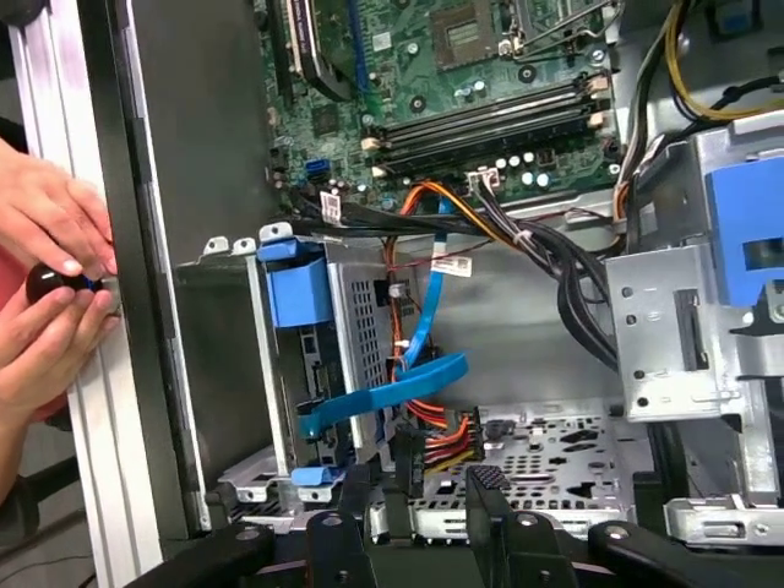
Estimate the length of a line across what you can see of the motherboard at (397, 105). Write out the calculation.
True span ≈ 24.9 cm
Opposite edges: (268, 105), (611, 105)
Span in the image = 611 − 268 = 343 px
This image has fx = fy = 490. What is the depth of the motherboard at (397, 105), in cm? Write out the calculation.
Depth = focal length × true span / span in the image = 490 × 24.9 / 343 = 35.6 cm
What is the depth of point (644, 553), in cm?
9.9
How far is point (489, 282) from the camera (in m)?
0.352
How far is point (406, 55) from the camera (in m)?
0.345
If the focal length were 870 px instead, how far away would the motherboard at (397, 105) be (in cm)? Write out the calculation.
Depth = focal length × true span / span in the image = 870 × 24.9 / 343 = 63.2 cm
